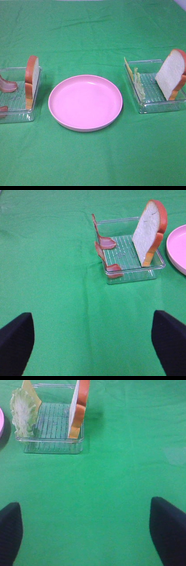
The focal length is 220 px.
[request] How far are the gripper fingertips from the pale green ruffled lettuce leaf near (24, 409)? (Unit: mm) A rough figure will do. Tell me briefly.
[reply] 380 millimetres from the fingertips.
